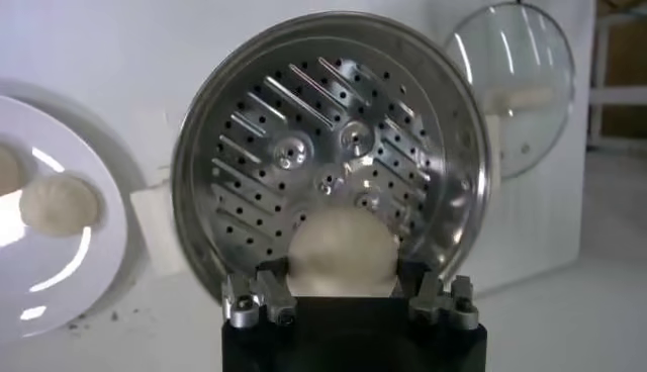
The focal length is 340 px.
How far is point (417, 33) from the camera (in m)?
0.272
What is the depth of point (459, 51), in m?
0.526
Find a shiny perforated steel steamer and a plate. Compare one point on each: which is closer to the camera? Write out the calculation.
Shiny perforated steel steamer: at (336, 119), depth ≈ 34.7 cm
Plate: at (57, 270), depth ≈ 44.4 cm
Depths: 34.7 < 44.4
Closer to the camera: shiny perforated steel steamer
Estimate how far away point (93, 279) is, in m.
0.445
